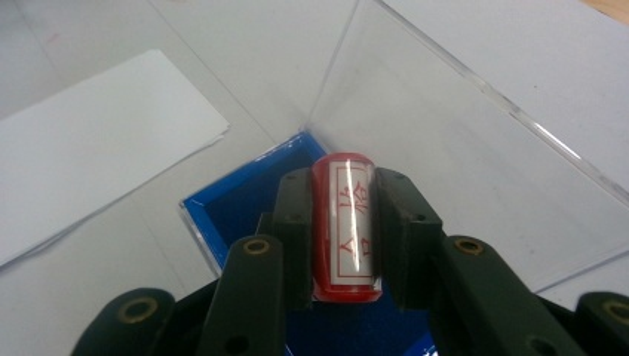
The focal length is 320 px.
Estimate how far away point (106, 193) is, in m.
0.19
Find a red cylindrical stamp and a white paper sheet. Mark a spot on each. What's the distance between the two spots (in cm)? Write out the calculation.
Red cylindrical stamp: at (346, 275), depth ~ 8.4 cm
White paper sheet: at (91, 143), depth ~ 21.0 cm
Difference across the image ~ 16.2 cm
Depth difference = 21.0 - 8.4 = 12.6 cm
Total distance = sqrt(difference across the image**2 + depth difference**2) = sqrt(16.2**2 + 12.6**2) = 20.5 cm
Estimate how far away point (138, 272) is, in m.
0.17
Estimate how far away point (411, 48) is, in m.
0.26
